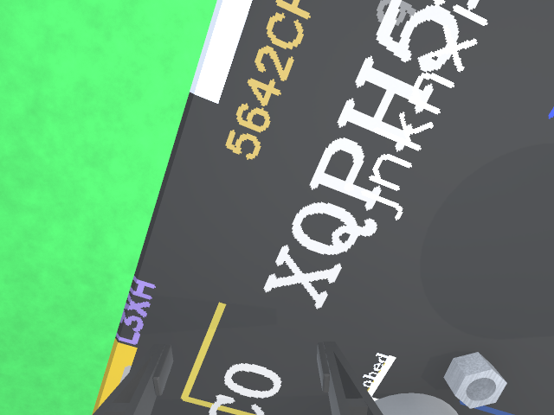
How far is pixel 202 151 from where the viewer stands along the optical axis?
0.118 metres

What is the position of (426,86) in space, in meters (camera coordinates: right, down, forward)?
(0.050, -0.040, 0.113)

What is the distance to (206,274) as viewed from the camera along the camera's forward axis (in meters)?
0.133

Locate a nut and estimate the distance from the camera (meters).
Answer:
[470, 372], 0.142 meters

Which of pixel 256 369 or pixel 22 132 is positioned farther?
pixel 22 132

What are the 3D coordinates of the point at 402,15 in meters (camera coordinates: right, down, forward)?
(0.039, -0.060, 0.106)

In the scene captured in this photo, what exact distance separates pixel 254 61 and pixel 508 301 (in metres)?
0.139

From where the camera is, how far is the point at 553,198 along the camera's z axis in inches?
5.03

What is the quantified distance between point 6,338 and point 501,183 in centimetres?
130.9

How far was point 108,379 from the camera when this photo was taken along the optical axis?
14.8 centimetres

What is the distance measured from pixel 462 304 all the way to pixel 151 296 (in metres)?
0.128

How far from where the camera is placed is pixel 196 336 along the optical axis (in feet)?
0.468

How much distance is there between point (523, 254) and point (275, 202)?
10.1 cm

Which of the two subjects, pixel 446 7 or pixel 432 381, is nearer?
pixel 446 7

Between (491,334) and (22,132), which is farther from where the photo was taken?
(22,132)

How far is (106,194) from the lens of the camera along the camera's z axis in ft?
2.862

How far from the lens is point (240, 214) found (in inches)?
4.94

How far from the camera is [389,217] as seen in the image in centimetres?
12.8
